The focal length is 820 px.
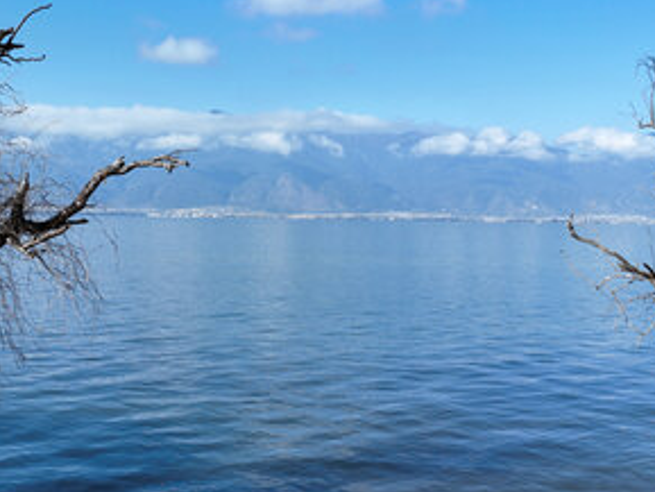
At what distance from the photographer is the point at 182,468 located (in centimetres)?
2376

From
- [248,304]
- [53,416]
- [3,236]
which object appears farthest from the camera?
[248,304]

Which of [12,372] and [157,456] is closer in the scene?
[157,456]

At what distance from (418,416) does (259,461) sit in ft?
26.7

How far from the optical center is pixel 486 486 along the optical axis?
894 inches

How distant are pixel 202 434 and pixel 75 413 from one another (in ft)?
17.6

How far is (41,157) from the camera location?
1597 cm

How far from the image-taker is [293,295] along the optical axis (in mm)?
74620

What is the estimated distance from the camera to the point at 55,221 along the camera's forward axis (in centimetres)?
1566

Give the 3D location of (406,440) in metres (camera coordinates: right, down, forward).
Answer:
(2.58, 6.45, 27.28)

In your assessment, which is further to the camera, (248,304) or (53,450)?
(248,304)

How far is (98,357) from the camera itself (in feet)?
135

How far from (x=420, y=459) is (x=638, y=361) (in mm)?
22756

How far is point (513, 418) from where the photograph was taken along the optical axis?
30.7 m

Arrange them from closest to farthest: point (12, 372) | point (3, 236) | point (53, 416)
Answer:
point (3, 236)
point (53, 416)
point (12, 372)

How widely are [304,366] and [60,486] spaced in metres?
20.1

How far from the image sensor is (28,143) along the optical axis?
1595 cm

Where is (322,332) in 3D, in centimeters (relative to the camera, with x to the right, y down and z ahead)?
(-37, 556, 5287)

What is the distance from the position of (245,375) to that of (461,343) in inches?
615

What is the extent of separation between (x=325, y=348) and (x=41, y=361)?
620 inches

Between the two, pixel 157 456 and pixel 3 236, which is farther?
pixel 157 456

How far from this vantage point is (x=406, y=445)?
87.7 ft

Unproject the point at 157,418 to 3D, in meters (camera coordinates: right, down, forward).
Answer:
(-6.24, 6.29, 29.63)
